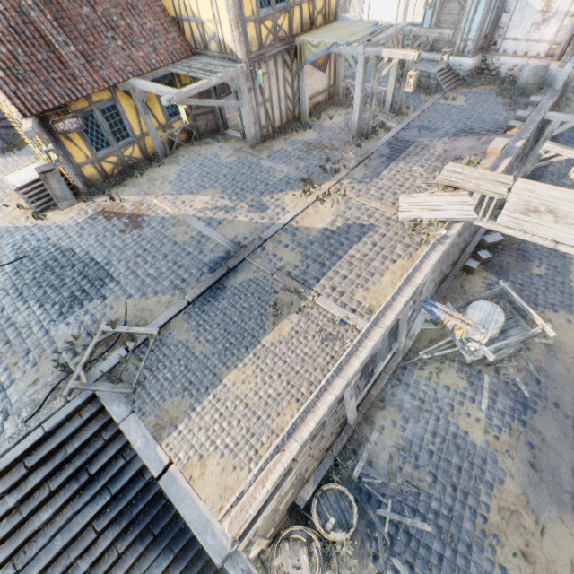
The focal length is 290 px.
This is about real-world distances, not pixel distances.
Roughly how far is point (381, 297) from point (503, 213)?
4655mm

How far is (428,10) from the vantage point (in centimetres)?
1414

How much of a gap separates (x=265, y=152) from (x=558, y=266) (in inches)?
493

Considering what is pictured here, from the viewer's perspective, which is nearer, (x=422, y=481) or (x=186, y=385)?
(x=186, y=385)

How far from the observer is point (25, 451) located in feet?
18.4

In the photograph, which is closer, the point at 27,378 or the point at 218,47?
the point at 27,378

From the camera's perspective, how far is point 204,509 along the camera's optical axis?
477 centimetres

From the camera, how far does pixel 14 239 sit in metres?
9.75

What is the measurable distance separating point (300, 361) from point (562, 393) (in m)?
8.22

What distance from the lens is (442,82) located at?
14.0 m

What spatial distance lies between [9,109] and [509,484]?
62.5 feet

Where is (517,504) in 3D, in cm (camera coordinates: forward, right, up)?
(697, 561, -528)

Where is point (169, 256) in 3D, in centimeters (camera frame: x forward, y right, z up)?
(859, -353, 90)

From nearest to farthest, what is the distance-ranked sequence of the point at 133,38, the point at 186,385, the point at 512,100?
the point at 186,385, the point at 133,38, the point at 512,100

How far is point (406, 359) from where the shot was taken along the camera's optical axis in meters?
9.42

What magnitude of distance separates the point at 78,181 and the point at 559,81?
2098cm

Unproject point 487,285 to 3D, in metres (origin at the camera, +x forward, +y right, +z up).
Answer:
(10.92, 7.63, 0.05)

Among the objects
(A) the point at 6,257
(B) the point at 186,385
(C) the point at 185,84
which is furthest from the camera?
(C) the point at 185,84

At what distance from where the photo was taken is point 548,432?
7832 millimetres

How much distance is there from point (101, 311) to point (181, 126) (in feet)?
29.6

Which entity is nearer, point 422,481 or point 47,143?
point 422,481

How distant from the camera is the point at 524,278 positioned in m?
11.0

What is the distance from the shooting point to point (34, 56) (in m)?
8.76
